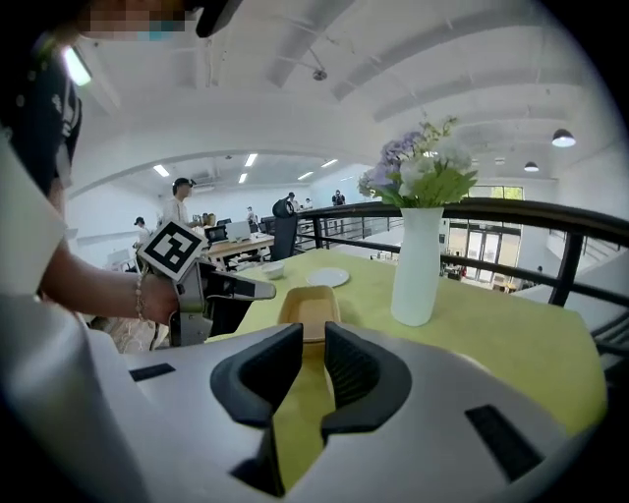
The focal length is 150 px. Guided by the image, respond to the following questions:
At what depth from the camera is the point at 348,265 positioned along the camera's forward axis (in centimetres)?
61.3

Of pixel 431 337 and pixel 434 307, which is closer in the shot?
pixel 431 337

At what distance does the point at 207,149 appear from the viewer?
5.370ft

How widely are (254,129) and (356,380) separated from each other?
2923 mm

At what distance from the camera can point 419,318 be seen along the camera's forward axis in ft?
0.82

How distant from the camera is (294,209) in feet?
4.04

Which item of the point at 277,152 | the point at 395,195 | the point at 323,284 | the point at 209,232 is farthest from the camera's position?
the point at 277,152

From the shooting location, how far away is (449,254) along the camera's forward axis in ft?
1.55

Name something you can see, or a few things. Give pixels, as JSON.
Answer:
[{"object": "dark railing", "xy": [511, 207]}, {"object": "white ceiling", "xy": [393, 59]}]

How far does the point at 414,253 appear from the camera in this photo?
242 millimetres

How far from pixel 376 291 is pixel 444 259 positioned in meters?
0.36

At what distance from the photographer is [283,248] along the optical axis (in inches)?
48.61

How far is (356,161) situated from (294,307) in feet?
13.27

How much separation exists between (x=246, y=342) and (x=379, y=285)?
440 millimetres

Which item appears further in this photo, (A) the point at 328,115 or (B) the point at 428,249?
(A) the point at 328,115

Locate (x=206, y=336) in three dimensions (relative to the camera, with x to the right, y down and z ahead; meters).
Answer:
(-0.130, 0.108, 0.143)

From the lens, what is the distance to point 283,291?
1.560ft

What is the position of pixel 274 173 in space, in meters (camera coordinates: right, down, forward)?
(-1.302, -2.540, 4.597)
